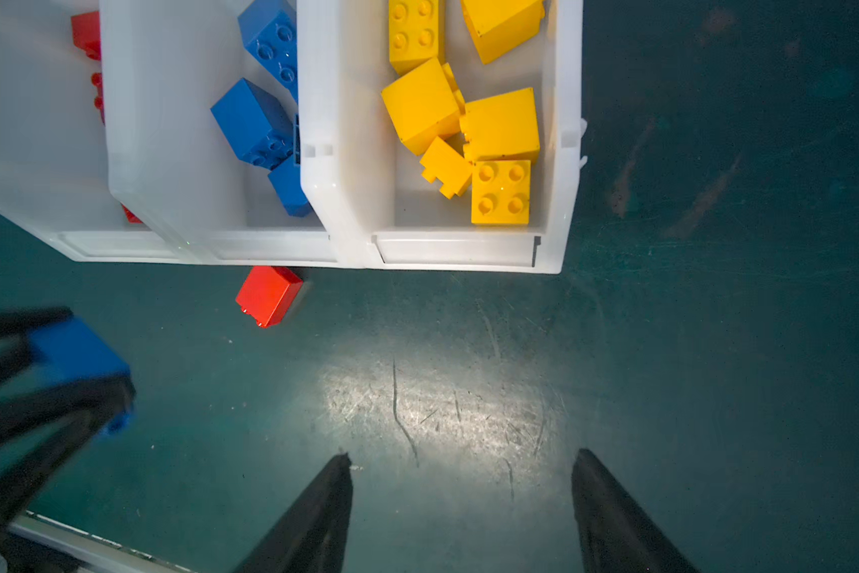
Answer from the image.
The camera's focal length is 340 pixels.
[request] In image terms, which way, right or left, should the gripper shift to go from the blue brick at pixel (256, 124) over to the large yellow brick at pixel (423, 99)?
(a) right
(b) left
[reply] a
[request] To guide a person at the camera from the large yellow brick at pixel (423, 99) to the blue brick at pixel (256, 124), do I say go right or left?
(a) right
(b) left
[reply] b
